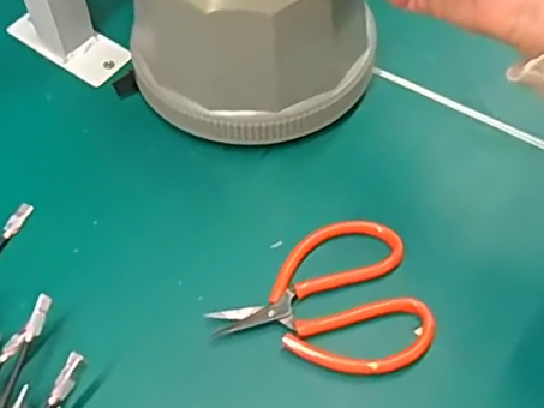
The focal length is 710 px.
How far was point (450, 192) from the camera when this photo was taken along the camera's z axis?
0.438 metres

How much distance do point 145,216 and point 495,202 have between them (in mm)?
205

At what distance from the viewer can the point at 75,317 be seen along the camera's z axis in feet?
1.290

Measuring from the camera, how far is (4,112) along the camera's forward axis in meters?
0.478

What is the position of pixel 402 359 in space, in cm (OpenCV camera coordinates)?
(6.5, 7.7, 38.0)

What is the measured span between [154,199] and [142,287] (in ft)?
0.189

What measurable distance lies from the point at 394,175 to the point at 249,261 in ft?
0.350

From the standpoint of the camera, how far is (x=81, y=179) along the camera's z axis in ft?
1.459

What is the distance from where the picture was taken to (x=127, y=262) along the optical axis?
1.355 ft

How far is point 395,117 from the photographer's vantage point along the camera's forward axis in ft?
1.526

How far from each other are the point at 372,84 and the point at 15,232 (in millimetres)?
249

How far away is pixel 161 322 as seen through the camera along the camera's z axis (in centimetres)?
39.4

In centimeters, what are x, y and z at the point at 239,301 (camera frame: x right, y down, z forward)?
(-1.9, 5.3, 40.2)

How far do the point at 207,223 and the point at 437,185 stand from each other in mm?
141

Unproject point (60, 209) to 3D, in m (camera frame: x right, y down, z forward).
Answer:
(-0.131, 0.003, 0.433)

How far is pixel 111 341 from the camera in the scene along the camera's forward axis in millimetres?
386

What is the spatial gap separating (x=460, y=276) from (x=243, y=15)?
188mm

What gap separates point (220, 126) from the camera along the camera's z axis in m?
0.435
